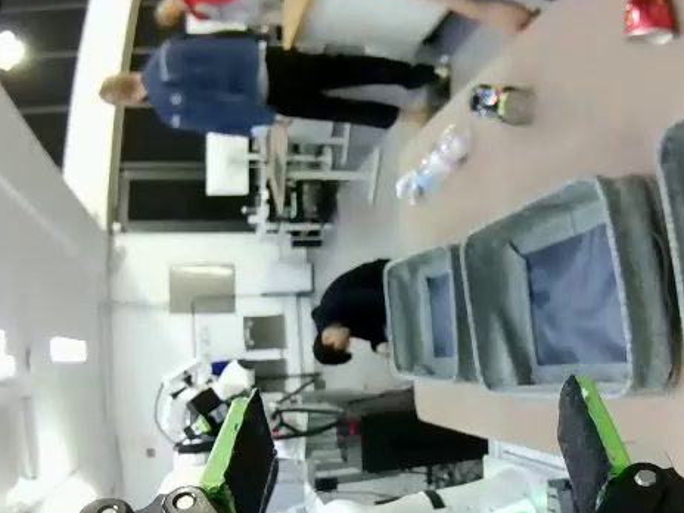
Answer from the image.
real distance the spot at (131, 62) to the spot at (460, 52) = 4.75 meters
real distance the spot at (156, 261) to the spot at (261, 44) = 4.32 meters
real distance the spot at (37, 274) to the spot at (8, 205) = 0.74 meters
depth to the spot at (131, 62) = 6.02 meters
